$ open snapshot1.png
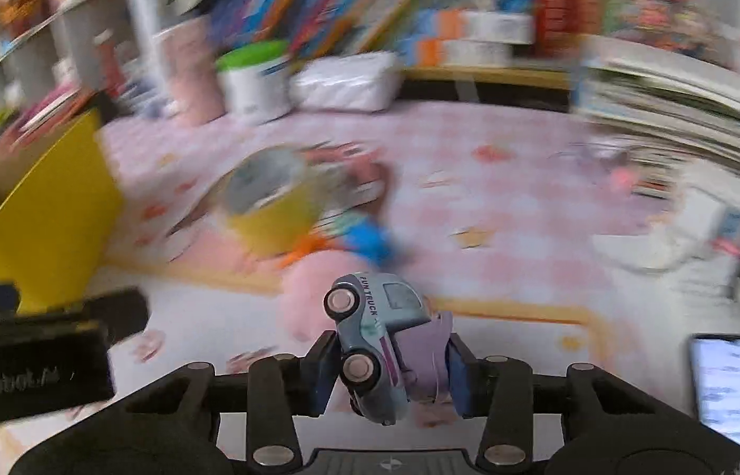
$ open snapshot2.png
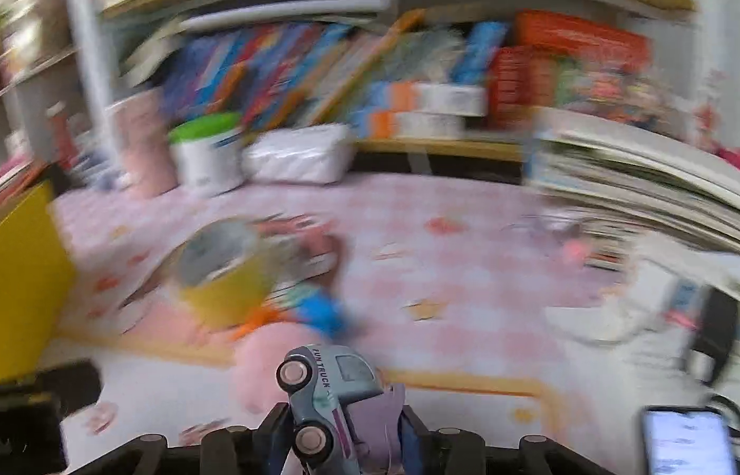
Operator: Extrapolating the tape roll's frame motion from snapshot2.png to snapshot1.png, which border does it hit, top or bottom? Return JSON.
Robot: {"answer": "top"}
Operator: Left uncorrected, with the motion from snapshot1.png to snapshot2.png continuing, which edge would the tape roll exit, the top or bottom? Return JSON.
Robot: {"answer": "bottom"}
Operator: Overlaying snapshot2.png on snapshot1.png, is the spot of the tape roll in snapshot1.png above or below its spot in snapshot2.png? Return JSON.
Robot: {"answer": "above"}
